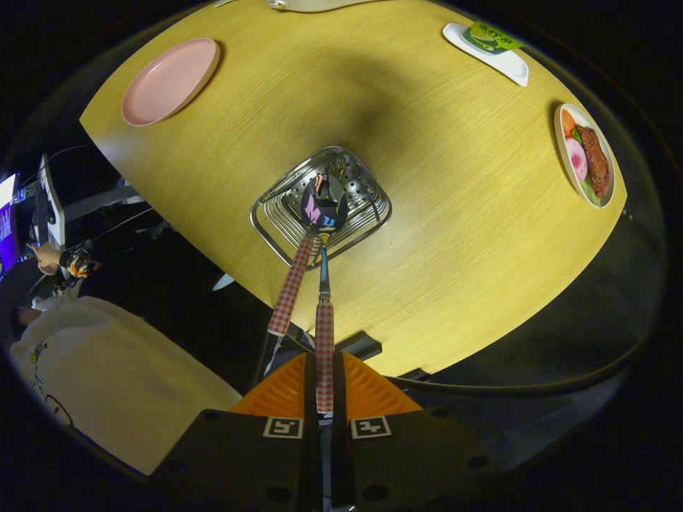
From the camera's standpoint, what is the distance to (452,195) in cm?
23.6

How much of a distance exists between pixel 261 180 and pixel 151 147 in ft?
0.69

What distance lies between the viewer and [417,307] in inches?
12.17

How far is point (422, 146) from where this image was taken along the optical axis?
0.21 m

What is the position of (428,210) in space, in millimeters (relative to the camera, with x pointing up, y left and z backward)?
(60, -99, -247)

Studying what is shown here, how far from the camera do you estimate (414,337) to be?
33.7 cm

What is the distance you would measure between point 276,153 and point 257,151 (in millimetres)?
25

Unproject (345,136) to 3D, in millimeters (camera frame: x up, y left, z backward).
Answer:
(147, -6, -220)

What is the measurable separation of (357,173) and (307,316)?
239 mm

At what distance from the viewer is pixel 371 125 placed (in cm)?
21.1

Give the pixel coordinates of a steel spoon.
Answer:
(324, 284)

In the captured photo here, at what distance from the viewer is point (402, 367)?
0.38 meters

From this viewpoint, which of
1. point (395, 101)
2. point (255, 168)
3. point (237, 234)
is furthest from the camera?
point (237, 234)

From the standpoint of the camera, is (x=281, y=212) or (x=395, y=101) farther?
(x=281, y=212)

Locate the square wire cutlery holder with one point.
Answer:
[361, 193]

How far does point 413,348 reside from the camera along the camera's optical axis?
0.35 metres

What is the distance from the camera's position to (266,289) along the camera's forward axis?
32.0cm

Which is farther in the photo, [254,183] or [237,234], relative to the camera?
[237,234]

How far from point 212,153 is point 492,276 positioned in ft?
1.36
